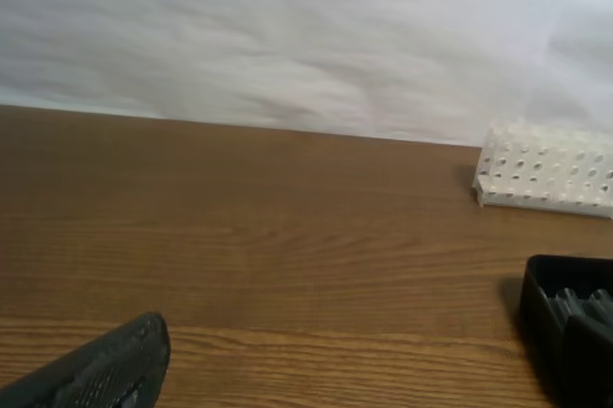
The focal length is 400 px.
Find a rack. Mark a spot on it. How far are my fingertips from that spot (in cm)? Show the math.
Where the fingertips would meet: pixel (363, 339), depth ≈ 9.7 cm
Rack: pixel (556, 170), depth ≈ 46.7 cm
Forward = object depth − fingertip depth = 46.7 − 9.7 = 37.0 cm
Right of the fingertips ≈ 22.6 cm
Down from the fingertips ≈ -6.0 cm
Straight-line distance = √(forward² + right² + down²) = √(37.0² + 22.6² + (-6.0)²) = 43.8 cm
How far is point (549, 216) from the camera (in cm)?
48.8
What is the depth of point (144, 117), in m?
0.609
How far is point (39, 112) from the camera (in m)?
0.579
